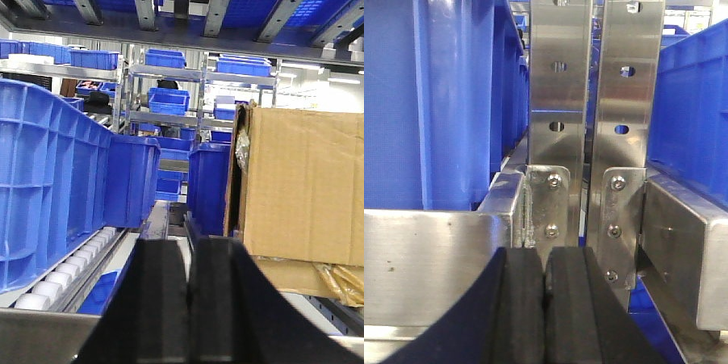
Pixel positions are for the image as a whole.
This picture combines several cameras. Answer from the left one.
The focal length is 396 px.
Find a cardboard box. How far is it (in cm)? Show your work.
Location: (341, 189)
Edge pixels: (340, 299), (350, 113)
Span in the image = sqrt((350 - 340)^2 + (299 - 113)^2) = 186 px
Physical span: about 18.9 cm
Distance from the camera = focal length * physical span / span in the image = 396 * 18.9 / 186 = 40.2 cm
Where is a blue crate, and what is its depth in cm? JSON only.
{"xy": [18, 206], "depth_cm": 31.6}
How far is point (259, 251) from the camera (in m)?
0.41
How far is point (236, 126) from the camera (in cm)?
44.9
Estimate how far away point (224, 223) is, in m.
0.45
